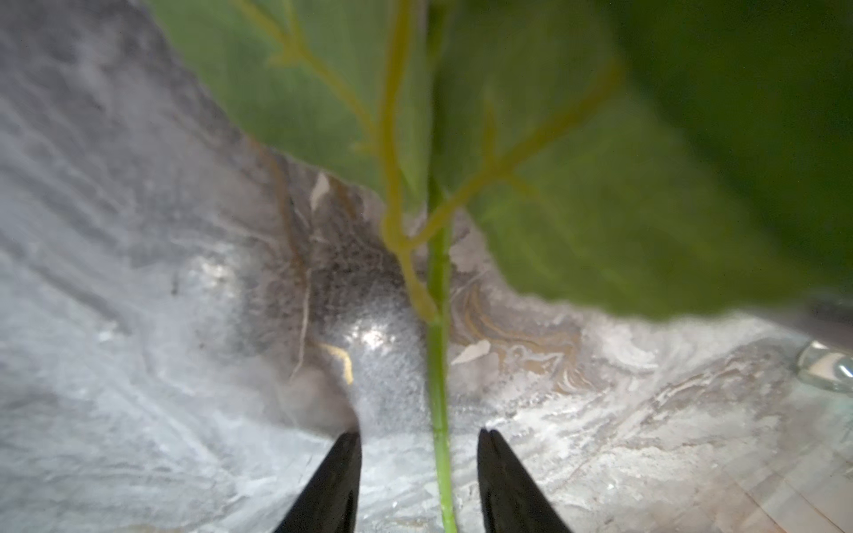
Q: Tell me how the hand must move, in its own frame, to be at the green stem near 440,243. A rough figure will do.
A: right 0 centimetres / up 6 centimetres / forward 0 centimetres
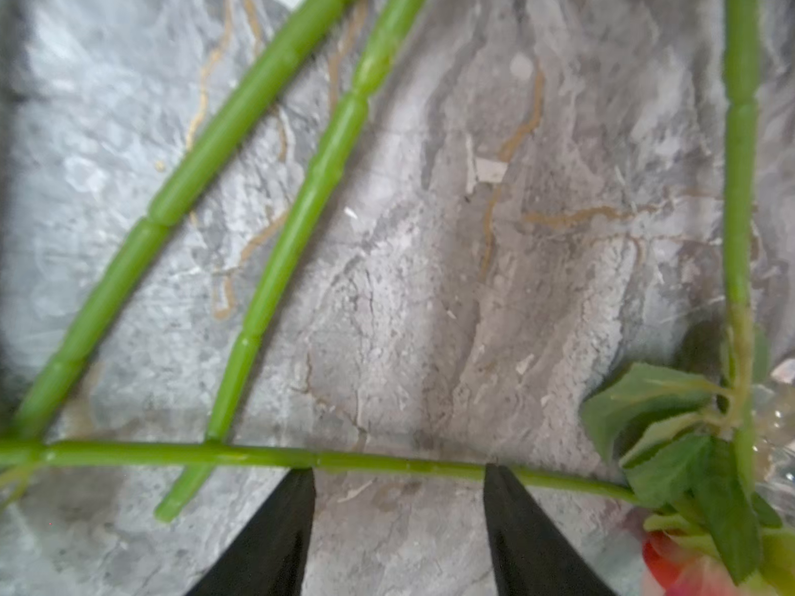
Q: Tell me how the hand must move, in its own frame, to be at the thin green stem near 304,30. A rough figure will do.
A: left 2 centimetres / up 10 centimetres / forward 1 centimetre
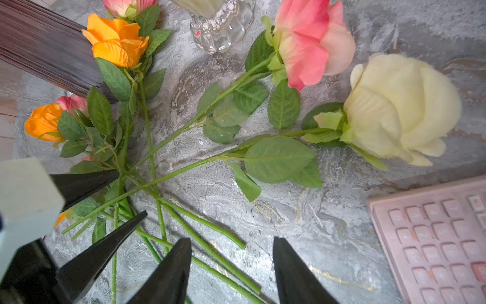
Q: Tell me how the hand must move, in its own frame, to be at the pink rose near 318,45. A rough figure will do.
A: right 7 centimetres / up 10 centimetres / forward 9 centimetres
